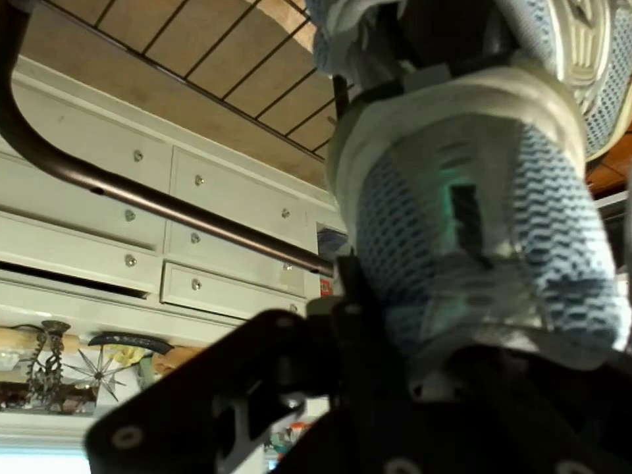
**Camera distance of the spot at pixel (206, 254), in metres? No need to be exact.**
1.75 m.

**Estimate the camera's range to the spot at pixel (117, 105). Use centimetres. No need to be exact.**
175 cm.

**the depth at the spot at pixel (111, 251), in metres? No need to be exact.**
1.45 m.

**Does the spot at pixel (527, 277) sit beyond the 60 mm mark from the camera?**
Yes.

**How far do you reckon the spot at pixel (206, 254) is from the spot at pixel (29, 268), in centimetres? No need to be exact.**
60 cm.

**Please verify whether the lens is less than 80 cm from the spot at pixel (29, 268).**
No.

